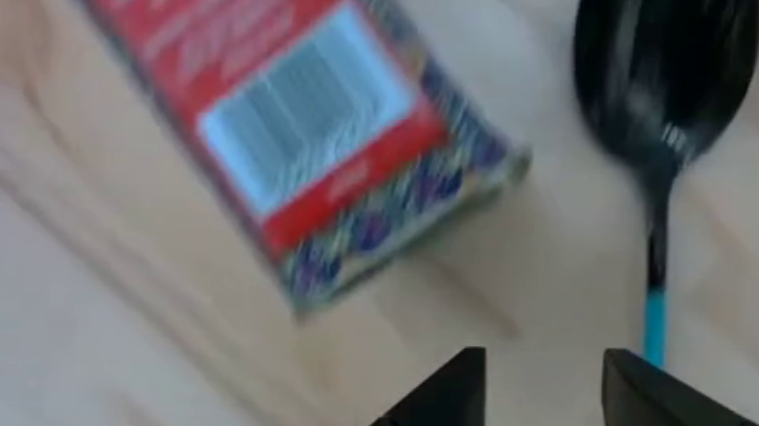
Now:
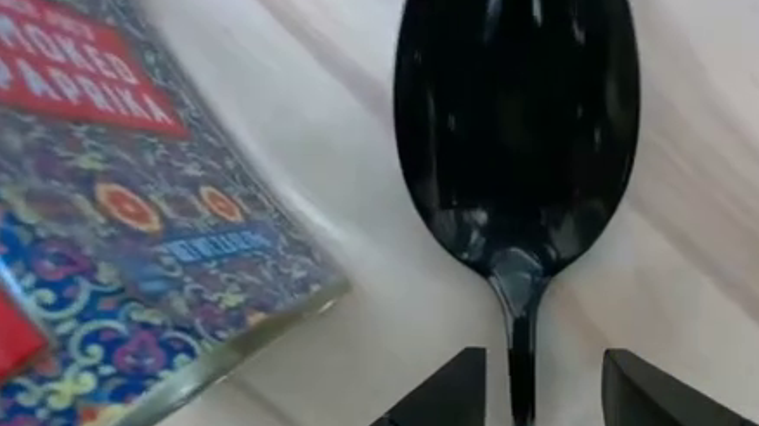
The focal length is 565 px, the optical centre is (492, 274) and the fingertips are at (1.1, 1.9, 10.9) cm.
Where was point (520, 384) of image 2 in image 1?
[657, 253]
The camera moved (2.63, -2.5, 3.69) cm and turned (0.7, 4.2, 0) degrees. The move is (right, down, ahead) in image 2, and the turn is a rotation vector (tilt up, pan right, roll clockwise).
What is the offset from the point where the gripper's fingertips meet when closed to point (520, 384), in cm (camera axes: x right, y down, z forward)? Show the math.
Match in image 1: (657, 253)
Lens distortion: small
Without the rotation = (657, 253) rotated by (-0.7, -4.2, 0) degrees = (613, 260)
Shift in y = 260 - 384 = -124 px
Pixels from centre = 260 - 274 = -14 px
Depth = (focal length * move down - pixels from centre * move ahead) / shift = (565 * (-2.5) - (-14) * 3.69) / (-124) = (-1412.5 - (-51.66)) / (-124) = -1360.84 / (-124) = 11.0 cm
Right of the camera = (x - centre x) * depth / focal length = (520 - 492) * 11.0 / 565 = 0.5 cm
Down from the camera = (y - centre y) * depth / focal length = (384 - 274) * 11.0 / 565 = 2.1 cm
From the fingertips = (right, down, depth) - fingertips = (0.5, 2.1, 11.0) - (1.1, 1.9, 10.9) = (-0.6, 0.2, 0.1) cm
Between the fingers? yes
